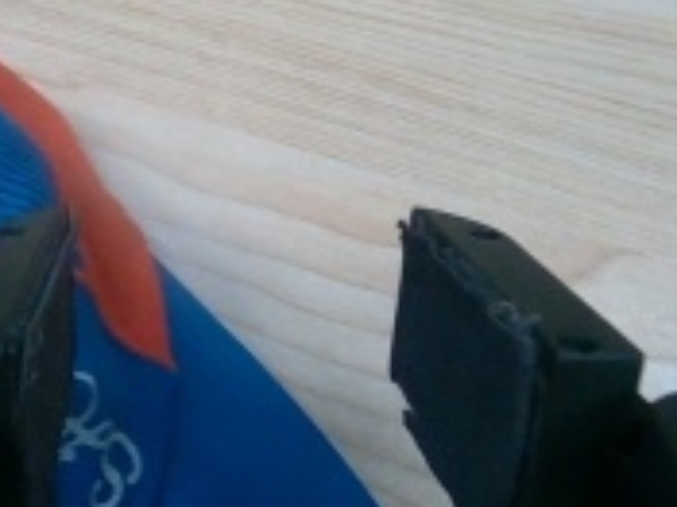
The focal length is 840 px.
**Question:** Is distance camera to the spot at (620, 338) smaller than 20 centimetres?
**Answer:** Yes

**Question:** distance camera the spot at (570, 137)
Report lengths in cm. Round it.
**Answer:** 22

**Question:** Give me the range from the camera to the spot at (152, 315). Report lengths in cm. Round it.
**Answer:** 15

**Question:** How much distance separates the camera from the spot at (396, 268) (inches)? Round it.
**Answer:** 8

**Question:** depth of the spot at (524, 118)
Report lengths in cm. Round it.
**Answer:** 22

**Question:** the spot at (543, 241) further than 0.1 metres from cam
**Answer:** Yes

